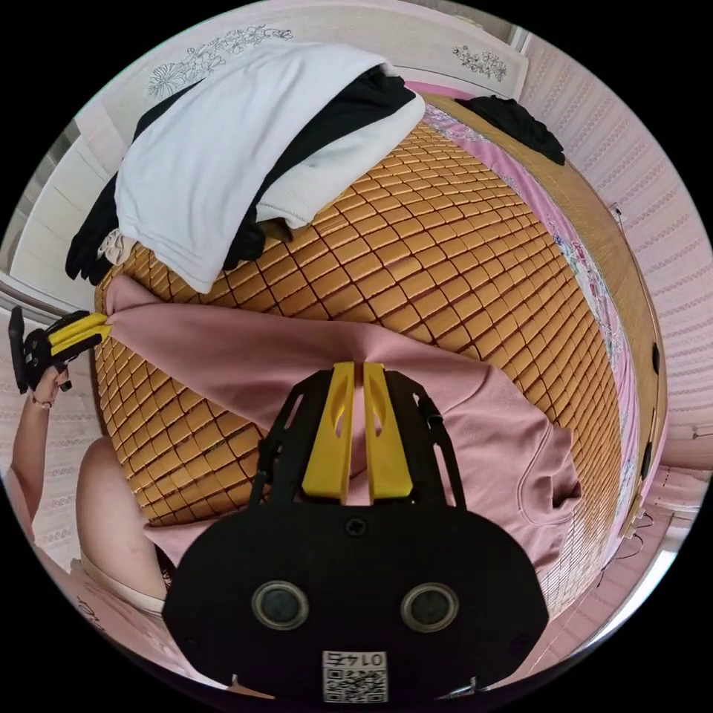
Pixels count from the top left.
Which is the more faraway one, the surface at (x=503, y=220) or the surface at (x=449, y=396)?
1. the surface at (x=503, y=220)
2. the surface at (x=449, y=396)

1. the surface at (x=503, y=220)

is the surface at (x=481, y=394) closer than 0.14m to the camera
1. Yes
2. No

2. No

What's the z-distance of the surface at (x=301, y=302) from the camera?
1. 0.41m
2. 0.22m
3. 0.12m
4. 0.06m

2. 0.22m

